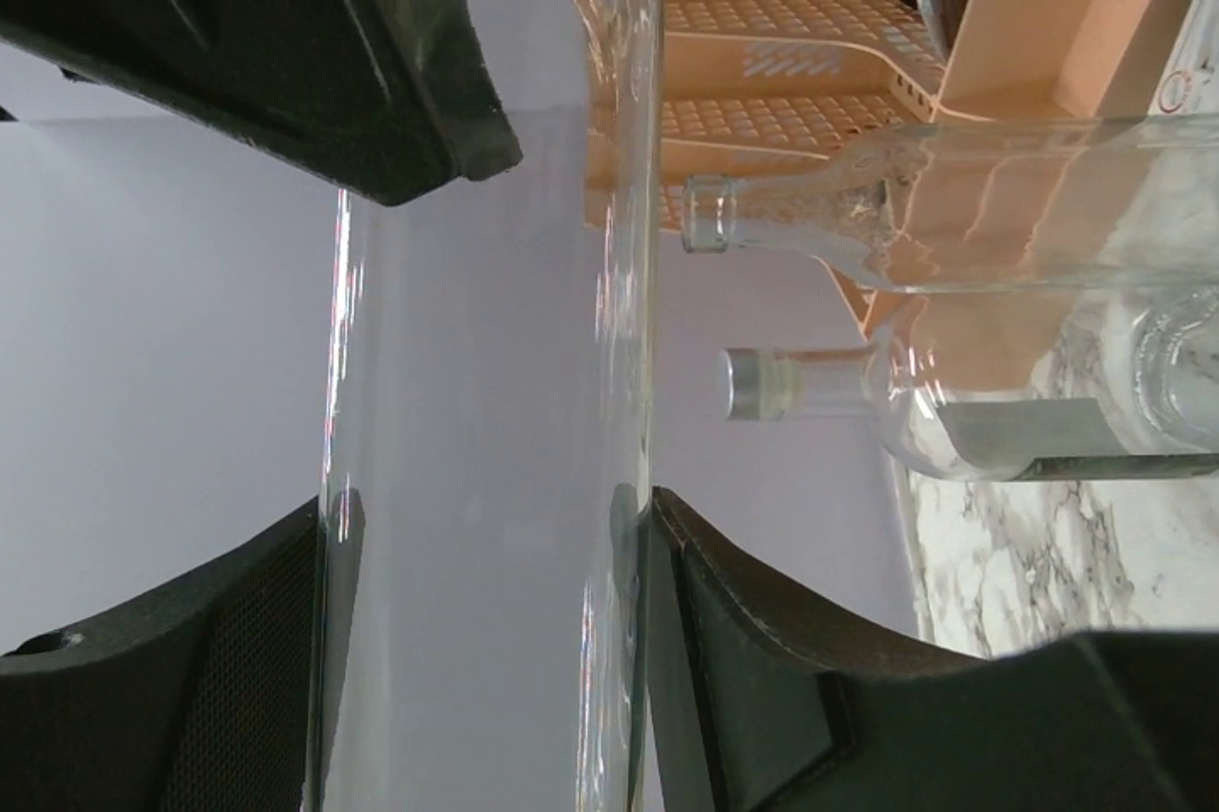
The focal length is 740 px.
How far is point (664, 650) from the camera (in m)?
0.111
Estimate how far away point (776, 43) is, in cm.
61.5
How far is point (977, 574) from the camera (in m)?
0.541
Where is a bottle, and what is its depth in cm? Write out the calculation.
Location: (1070, 203)
Opposite edges: (958, 126), (963, 290)
Apparent span = sqrt((963 - 958)^2 + (290 - 126)^2) = 164 px
Real span: about 5.9 cm
Depth = focal length * real span / apparent span = 740 * 5.9 / 164 = 26.6 cm
